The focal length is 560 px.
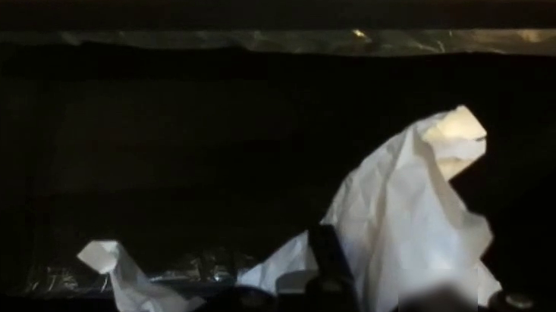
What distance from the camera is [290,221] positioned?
21.63 inches

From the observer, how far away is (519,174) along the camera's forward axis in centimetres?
32.5

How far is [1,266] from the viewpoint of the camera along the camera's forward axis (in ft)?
1.453

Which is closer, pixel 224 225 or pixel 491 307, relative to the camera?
pixel 491 307

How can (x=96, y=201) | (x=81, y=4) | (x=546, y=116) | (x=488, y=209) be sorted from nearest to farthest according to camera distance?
(x=81, y=4)
(x=546, y=116)
(x=488, y=209)
(x=96, y=201)

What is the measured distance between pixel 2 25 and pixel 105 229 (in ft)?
1.292

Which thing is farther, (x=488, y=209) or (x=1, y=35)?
(x=488, y=209)

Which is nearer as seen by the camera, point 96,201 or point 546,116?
point 546,116

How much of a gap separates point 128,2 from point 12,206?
36.0 cm

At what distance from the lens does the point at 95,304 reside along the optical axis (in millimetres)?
550

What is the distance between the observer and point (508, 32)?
0.645 feet

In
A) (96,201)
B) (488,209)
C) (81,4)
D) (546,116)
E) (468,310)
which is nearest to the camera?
(468,310)

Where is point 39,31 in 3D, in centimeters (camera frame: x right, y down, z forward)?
(-6.7, -3.5, 15.5)

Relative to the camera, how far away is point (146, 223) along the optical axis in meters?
0.528

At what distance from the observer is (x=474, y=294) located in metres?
0.125

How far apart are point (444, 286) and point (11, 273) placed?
0.435 meters

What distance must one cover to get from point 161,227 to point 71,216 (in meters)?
0.085

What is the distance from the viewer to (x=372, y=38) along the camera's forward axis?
0.191m

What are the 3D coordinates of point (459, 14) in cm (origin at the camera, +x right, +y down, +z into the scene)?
(5.1, -4.0, 16.4)

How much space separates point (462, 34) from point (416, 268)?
0.096 meters

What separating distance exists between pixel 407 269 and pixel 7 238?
1.335ft

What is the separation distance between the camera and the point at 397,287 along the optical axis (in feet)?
0.441

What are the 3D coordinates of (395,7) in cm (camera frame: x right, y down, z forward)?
(3.2, -4.1, 15.9)
